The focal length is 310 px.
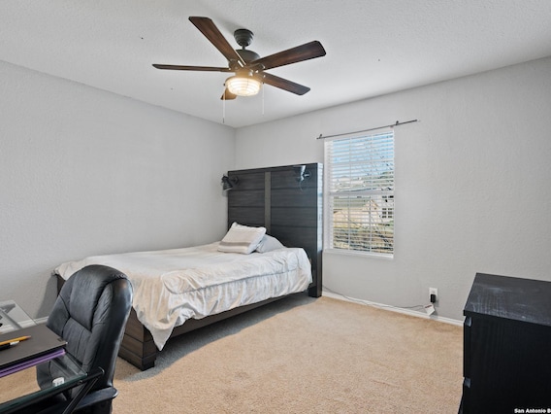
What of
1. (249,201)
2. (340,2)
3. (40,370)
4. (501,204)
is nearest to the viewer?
(40,370)

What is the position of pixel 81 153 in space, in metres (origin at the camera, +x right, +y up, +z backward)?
(-2.08, 0.58, -3.43)

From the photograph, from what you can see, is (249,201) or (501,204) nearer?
(501,204)

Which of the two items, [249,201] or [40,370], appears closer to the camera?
[40,370]

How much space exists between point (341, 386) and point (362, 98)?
3062mm

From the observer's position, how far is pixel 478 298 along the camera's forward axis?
1437 mm

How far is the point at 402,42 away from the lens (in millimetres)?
2426

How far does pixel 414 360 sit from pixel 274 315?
152 cm

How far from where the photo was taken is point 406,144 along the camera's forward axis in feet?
11.2

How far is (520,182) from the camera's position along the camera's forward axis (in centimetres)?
273

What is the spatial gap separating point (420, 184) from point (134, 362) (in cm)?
312

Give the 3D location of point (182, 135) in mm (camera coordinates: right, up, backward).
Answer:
(-1290, 999, -4417)

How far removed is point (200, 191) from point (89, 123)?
5.36 ft

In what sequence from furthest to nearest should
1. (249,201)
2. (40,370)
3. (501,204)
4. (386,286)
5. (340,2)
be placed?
(249,201)
(386,286)
(501,204)
(340,2)
(40,370)

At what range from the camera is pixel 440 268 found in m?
3.16

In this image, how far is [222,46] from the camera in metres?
2.04

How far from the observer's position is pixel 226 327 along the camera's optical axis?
3.09 m

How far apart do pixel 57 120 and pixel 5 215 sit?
1.04 metres

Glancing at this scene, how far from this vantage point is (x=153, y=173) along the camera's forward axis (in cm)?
408

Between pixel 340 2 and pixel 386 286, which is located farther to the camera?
pixel 386 286

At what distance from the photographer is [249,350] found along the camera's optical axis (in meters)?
2.59

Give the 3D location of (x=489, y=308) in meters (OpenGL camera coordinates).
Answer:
(0.91, -0.43, -1.29)

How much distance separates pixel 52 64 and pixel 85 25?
932mm
